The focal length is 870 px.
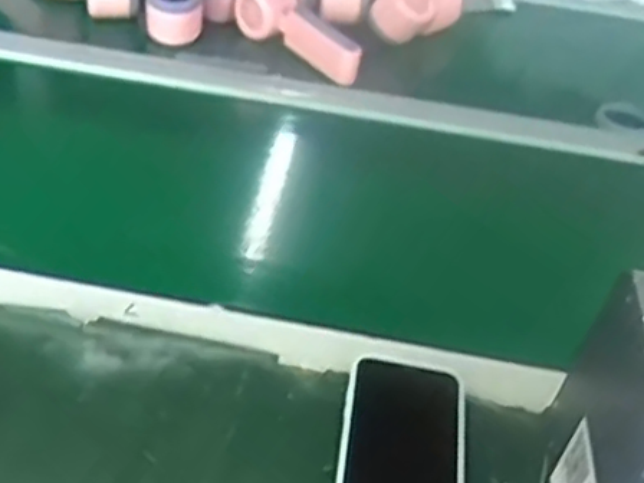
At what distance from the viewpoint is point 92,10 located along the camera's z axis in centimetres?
94.8

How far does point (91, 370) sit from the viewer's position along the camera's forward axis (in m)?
0.538

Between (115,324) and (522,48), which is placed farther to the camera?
(522,48)

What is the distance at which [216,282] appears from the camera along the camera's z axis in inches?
45.50

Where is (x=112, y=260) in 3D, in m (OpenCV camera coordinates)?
(-0.272, 0.025, 1.108)

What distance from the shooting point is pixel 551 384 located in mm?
599

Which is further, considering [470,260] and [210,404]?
[470,260]

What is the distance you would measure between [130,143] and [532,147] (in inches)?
16.94

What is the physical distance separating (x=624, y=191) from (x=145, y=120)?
502 millimetres

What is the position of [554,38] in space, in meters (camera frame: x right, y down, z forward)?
(0.296, -0.260, 1.151)

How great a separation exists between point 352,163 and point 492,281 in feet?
0.866

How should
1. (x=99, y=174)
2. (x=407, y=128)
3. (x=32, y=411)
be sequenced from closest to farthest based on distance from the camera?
1. (x=32, y=411)
2. (x=407, y=128)
3. (x=99, y=174)

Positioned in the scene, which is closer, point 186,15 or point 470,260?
point 186,15

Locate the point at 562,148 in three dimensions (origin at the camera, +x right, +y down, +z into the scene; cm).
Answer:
(23.2, -8.9, 86.8)

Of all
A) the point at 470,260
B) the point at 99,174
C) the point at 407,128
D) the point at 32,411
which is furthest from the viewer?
the point at 470,260

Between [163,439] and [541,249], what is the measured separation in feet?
2.102

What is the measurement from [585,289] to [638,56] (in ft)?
1.029

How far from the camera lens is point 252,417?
53.2cm

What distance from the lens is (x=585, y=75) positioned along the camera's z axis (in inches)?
46.77

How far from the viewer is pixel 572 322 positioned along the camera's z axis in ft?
3.746

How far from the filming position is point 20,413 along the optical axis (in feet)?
1.679

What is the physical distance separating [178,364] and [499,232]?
0.577 metres

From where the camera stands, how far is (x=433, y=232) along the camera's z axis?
107.4 centimetres
